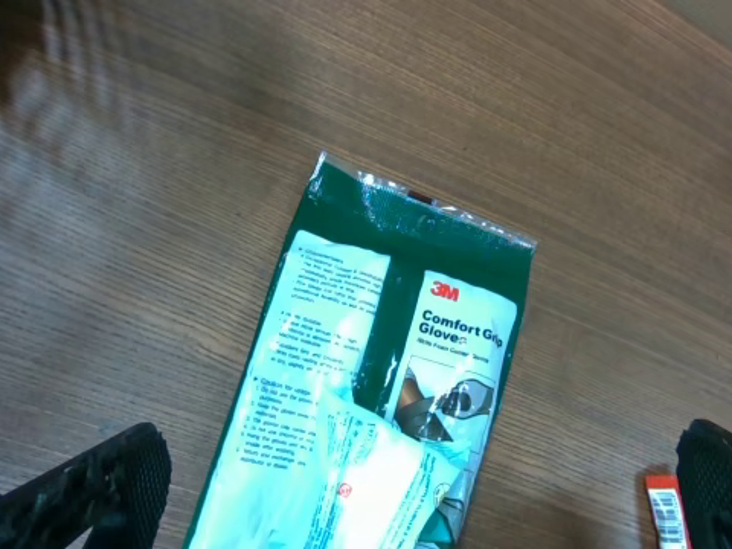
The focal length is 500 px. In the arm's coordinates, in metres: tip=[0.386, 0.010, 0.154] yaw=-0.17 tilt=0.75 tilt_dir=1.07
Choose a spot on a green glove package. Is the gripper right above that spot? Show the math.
Green glove package: pixel (366, 404)
Going straight down, the gripper lands at: (335, 420)
Gap right in the image ≈ 0.015 m
Gap up in the image ≈ 0.008 m
Image right, in the arm's axes = (cos(yaw), sin(yaw)) = (cos(-0.17), sin(-0.17)) = (0.986, -0.169)
Image up, in the arm's axes = (-sin(yaw), cos(yaw)) = (0.169, 0.986)
Move = gap right * image right + gap up * image up = 0.015 * (0.986, -0.169) + 0.008 * (0.169, 0.986) = (0.016, 0.005) m
Target = tip + move = (0.386, 0.010) + (0.016, 0.005) = (0.402, 0.015) m
Length of the move = sqrt(0.016^2 + 0.005^2) = 0.017 m
Lined up (within 0.02 m)? 0.017 < 0.02, so yes
